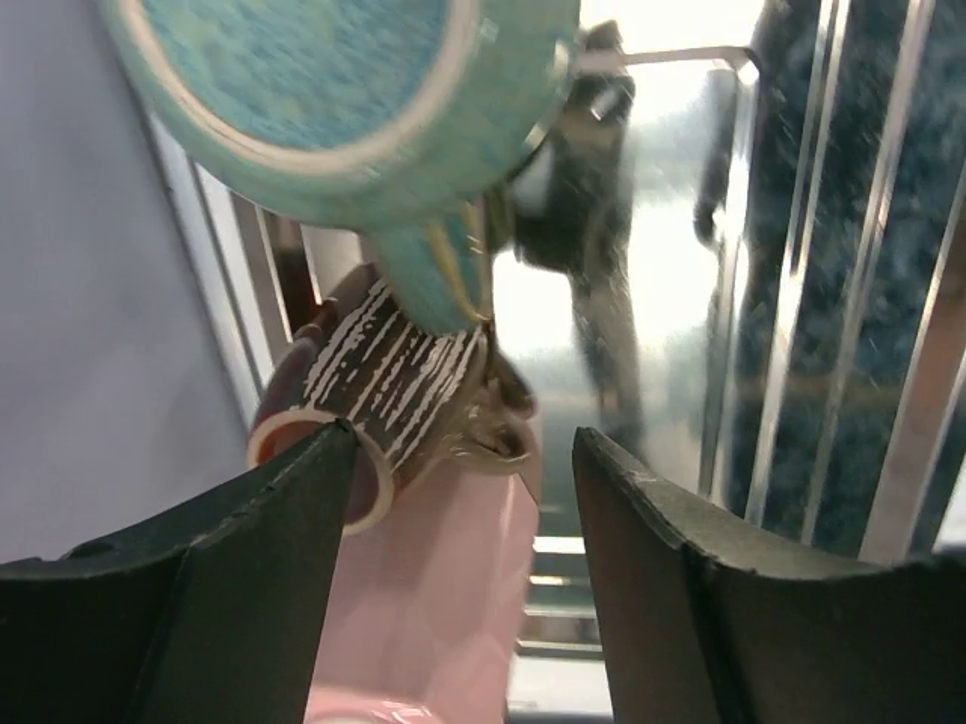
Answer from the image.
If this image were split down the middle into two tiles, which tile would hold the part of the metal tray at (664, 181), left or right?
right
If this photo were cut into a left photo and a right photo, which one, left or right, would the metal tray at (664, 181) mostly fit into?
right
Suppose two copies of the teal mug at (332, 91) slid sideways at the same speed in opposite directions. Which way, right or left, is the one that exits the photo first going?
left
